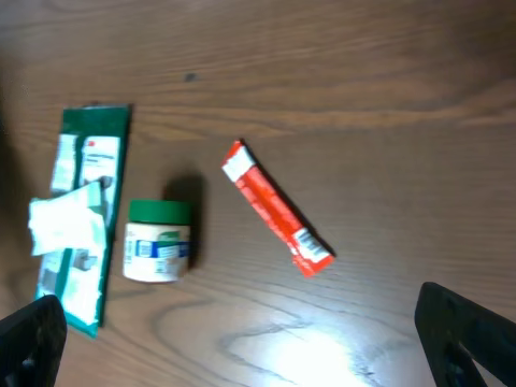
With respect to the gripper tips, the lateral displacement of the red packet at (313,258) is 7.4 cm to the right.
The depth at the red packet at (313,258) is 32.3 cm.
